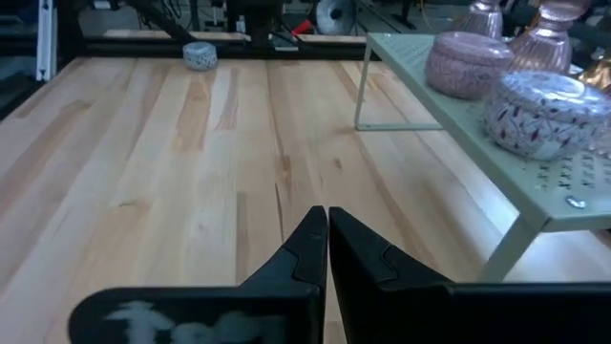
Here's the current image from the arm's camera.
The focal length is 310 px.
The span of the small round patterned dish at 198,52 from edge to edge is 0.059 meters.
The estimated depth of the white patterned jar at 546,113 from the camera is 0.172 meters.
